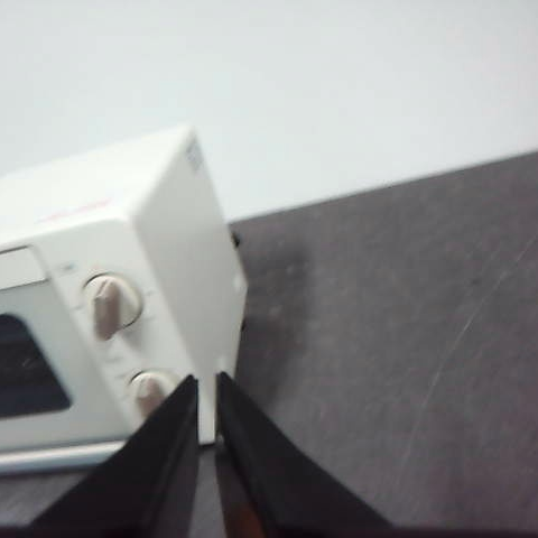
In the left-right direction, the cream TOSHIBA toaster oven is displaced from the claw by 4.5 inches left.
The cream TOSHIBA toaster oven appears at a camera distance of 12.6 inches.
